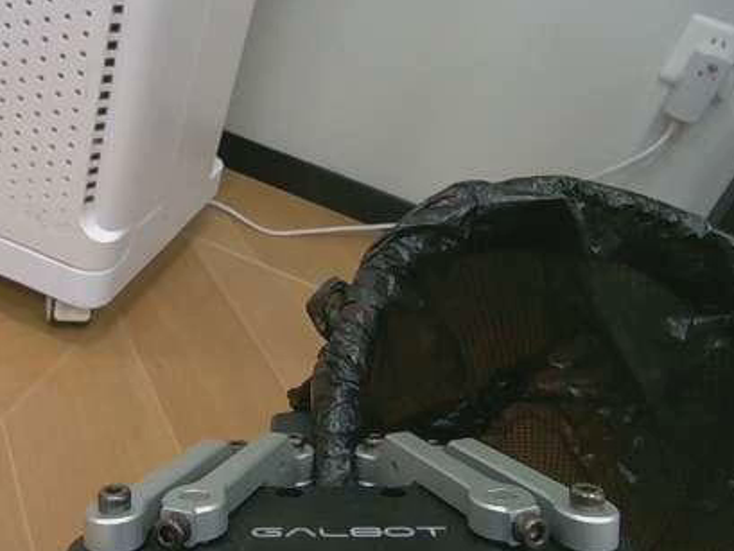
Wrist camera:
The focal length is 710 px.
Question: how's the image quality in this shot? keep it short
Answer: a bit soft and grainy, with dim indoor light

Question: Need depth of the point at (x=501, y=92) from the camera. Report lengths in cm. Reply in plain English.
Answer: Maybe 100.0 centimetres.

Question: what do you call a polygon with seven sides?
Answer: a heptagon

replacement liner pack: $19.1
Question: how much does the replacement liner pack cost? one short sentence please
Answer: the replacement liner pack costs $19.1.

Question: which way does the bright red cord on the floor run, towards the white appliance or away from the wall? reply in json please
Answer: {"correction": "the cord on the floor is white, not bright red", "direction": "it runs along the floor between the white appliance and the wall outlet side, passing behind the bin"}

Question: Is the distance from the camera to the wall socket at pixel (x=706, y=65) smaller than the distance from the camera to the point at (x=354, y=187)? (Y/N)
Answer: Y

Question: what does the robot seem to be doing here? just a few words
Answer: gripping the rim of a lined bin

